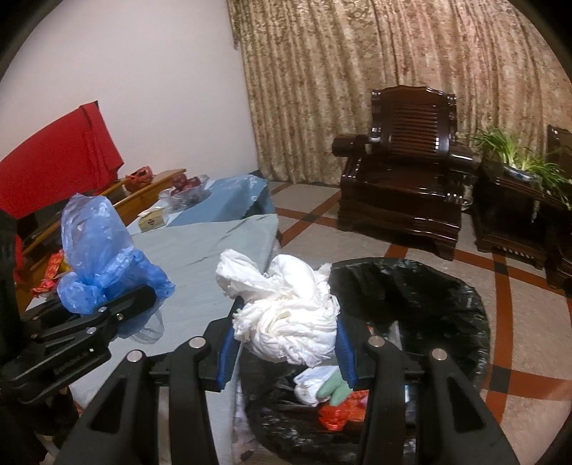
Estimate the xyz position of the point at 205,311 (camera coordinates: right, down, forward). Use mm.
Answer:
(-149, 124, 373)

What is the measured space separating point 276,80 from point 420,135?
1623 millimetres

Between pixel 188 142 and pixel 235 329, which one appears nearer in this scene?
pixel 235 329

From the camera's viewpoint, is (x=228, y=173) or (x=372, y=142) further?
(x=228, y=173)

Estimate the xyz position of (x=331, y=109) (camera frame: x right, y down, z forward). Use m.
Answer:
(0.444, -1.308, 1.830)

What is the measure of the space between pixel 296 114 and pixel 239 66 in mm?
1061

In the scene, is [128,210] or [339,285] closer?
[339,285]

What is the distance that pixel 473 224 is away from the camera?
1230 millimetres

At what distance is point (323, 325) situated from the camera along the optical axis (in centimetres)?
9.4

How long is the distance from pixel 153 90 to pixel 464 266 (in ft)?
9.033

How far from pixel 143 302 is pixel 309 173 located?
2.404 meters

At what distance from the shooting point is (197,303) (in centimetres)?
39.3

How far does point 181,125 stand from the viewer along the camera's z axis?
1.748m

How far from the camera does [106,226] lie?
0.121 m

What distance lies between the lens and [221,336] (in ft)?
0.271

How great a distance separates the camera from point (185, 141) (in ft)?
6.044

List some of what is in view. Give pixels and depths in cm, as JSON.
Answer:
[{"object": "bin", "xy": [447, 286], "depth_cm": 27.3}]

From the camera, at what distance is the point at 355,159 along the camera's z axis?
1.254 meters
